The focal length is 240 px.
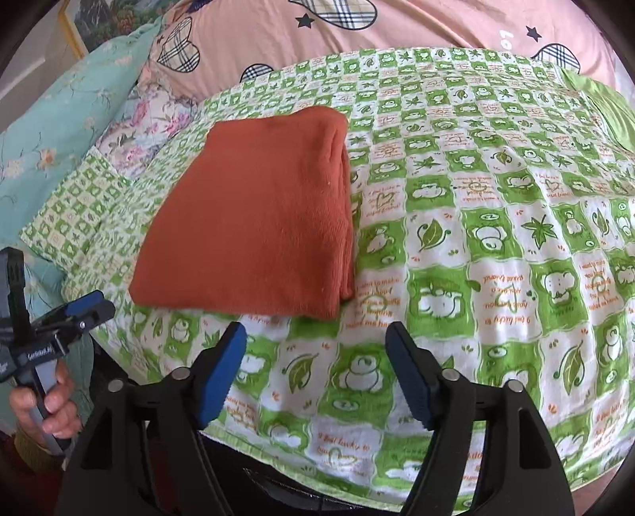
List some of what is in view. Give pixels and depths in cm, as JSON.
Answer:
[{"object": "green-and-white checked cartoon-print cover", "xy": [495, 246], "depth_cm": 12.1}]

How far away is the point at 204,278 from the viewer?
0.580 ft

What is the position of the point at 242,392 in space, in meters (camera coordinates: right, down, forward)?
(-0.050, 0.091, 0.146)

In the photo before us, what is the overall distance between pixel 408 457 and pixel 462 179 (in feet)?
0.65

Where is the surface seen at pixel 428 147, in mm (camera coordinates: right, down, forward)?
(122, -122, 220)

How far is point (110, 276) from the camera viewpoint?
0.936 ft

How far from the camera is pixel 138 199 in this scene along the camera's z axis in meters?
0.44

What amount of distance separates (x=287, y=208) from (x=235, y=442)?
189 millimetres

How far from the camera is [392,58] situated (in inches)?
14.34

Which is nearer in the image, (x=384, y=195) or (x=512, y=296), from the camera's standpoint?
(x=512, y=296)

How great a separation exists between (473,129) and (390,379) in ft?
0.91

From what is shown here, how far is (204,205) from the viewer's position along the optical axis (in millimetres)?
225

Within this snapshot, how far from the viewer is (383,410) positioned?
0.10 meters

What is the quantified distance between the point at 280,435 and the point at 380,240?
0.14 metres

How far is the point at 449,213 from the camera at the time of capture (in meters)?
0.15

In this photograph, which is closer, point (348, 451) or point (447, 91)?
point (348, 451)

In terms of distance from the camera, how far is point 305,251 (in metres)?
0.15

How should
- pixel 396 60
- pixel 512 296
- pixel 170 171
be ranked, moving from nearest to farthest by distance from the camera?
1. pixel 512 296
2. pixel 396 60
3. pixel 170 171
